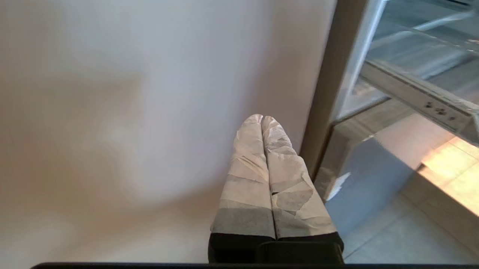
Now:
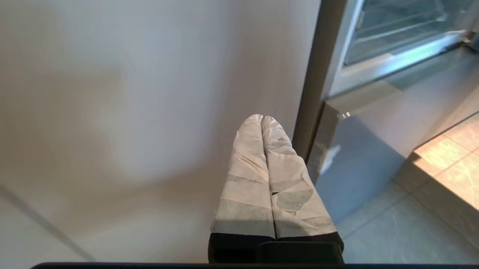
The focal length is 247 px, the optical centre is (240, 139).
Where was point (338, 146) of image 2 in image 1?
[348, 173]
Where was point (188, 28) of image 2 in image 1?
[177, 59]
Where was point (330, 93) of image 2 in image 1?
[339, 116]
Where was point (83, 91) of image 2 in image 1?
[47, 141]
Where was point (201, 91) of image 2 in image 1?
[195, 126]
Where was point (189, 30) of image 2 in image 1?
[178, 61]
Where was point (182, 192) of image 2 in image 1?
[175, 229]
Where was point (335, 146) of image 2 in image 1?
[344, 174]
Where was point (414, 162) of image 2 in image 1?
[420, 171]
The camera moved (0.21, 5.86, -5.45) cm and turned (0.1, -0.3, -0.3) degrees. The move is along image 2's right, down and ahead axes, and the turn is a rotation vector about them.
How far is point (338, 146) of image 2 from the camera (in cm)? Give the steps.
In image 1: (348, 173)
Lens distortion: small
Without the rotation = (348, 173) rotated by (-0.1, 0.3, 0.3) degrees = (349, 174)
Shift in y = 174 - 146 = 28 px
Pixels from centre = 174 - 139 = 35 px
Depth = (focal length · move down - pixels from centre · move ahead) / shift = (247 · 5.86 - 35 · (-5.45)) / 28 = (1447.42 - (-190.75)) / 28 = 1638.17 / 28 = 58.5 cm
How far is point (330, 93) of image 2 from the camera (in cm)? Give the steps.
In image 1: (339, 116)
Lens distortion: small
Without the rotation = (339, 116) rotated by (-0.1, 0.3, 0.3) degrees = (341, 117)
Shift in y = 117 - 93 = 24 px
Pixels from centre = 117 - 139 = -22 px
Depth = (focal length · move down - pixels from centre · move ahead) / shift = (247 · 5.86 - (-22) · (-5.45)) / 24 = (1447.42 - 119.9) / 24 = 1327.52 / 24 = 55.3 cm
